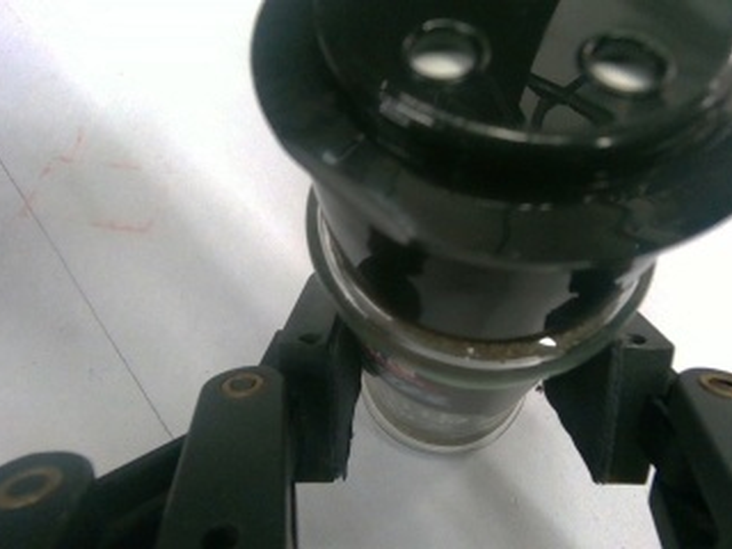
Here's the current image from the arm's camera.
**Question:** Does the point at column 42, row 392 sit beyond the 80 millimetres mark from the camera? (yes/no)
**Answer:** Yes.

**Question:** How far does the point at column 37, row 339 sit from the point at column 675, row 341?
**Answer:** 173 millimetres.

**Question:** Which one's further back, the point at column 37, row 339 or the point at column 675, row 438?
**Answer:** The point at column 37, row 339.

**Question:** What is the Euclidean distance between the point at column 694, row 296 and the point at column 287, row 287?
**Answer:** 116 millimetres.

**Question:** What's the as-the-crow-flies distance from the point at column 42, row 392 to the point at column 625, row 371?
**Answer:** 139 millimetres.

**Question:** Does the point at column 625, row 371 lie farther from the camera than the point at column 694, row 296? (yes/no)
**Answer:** No.

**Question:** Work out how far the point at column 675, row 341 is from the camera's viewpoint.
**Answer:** 128 millimetres.

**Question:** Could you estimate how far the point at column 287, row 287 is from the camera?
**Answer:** 144 millimetres.

